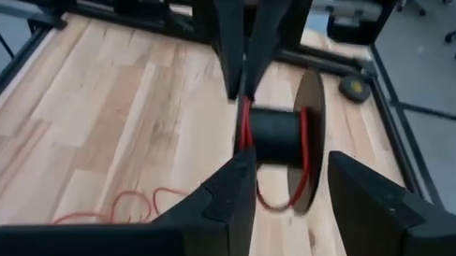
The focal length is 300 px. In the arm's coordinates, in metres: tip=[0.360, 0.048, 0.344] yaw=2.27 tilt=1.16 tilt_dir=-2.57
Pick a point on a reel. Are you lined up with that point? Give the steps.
Reel: at (278, 138)
Going straight down, the gripper lands: below the image
Gap right in the image ≈ -0.002 m
Gap up in the image ≈ 0.018 m
Image right, in the arm's axes = (cos(yaw), sin(yaw)) = (cos(2.27), sin(2.27)) = (-0.644, 0.765)
Image up, in the arm's axes = (-sin(yaw), cos(yaw)) = (-0.765, -0.644)
Move = gap right · image right + gap up · image up = -0.002 · (-0.644, 0.765) + 0.018 · (-0.765, -0.644) = (-0.012, -0.013) m
Goal = tip + move = (0.360, 0.048) + (-0.012, -0.013) = (0.348, 0.035) m
Length of the move = √((-0.012)² + (-0.013)²) = 0.018 m
Lined up (within 0.02 m)? 0.018 < 0.02, so yes
